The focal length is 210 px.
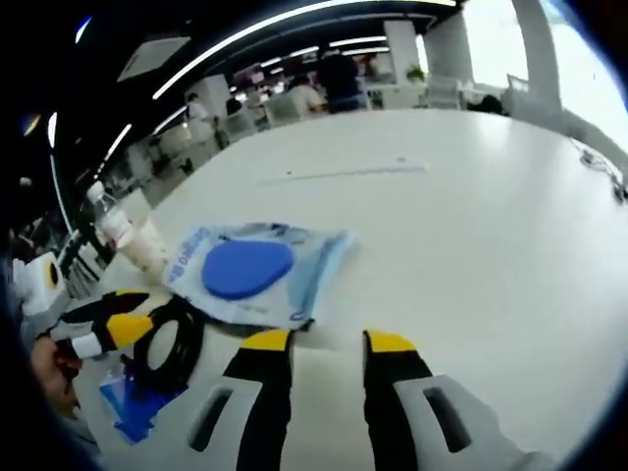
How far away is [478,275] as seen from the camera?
138 millimetres

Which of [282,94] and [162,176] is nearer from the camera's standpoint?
[282,94]

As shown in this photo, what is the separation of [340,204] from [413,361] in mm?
207

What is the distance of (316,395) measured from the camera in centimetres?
10.6

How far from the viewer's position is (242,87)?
8.258 feet

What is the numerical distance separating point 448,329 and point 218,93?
596.5cm

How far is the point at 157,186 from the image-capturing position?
3.70 metres

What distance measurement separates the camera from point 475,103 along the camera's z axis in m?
1.56

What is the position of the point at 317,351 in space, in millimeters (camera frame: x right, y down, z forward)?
(-5, 78, 130)

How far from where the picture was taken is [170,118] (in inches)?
136.69

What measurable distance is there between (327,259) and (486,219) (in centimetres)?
18.0

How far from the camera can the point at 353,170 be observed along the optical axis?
0.32 m

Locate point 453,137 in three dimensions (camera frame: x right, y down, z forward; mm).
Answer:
(292, -231, 364)

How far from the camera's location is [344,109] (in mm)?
2067

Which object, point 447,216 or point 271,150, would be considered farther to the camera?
point 271,150

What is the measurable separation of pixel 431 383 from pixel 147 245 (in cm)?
30.2

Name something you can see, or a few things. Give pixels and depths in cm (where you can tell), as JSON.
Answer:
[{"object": "coil", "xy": [167, 343], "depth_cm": 15.0}, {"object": "bottle", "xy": [113, 221]}, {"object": "packet", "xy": [251, 270], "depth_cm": 18.6}]

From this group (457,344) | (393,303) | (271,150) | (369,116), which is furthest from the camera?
(369,116)
